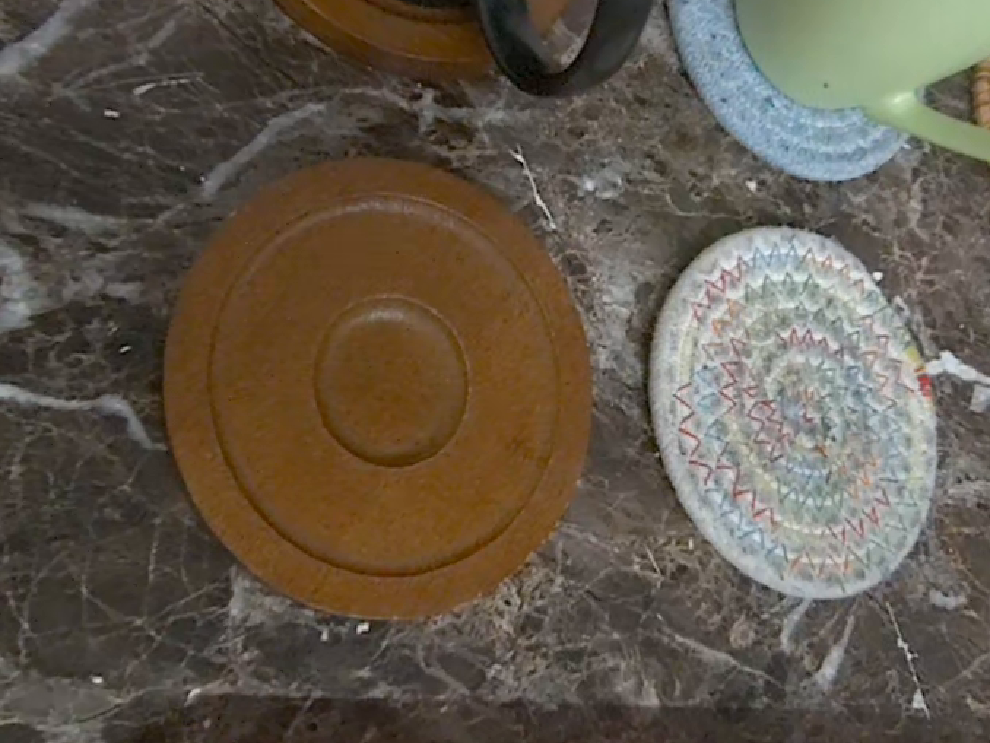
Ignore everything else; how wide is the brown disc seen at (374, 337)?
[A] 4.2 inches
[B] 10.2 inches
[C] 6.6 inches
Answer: [A] 4.2 inches
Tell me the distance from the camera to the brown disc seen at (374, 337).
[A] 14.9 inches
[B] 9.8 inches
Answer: [B] 9.8 inches
